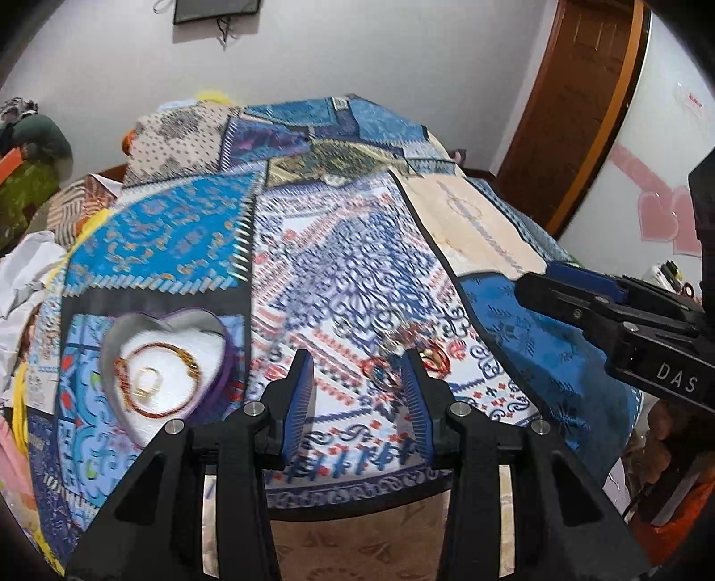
- distance from camera to the heart-shaped tin at 165,357?
- I'd estimate 14.4 centimetres.
- What's the camera depth reading for the point at 171,159?
- Estimated at 40.6 centimetres.
- how far away is the heart-shaped tin at 165,357 from the point at 330,221
- It comes to 19.3 centimetres.
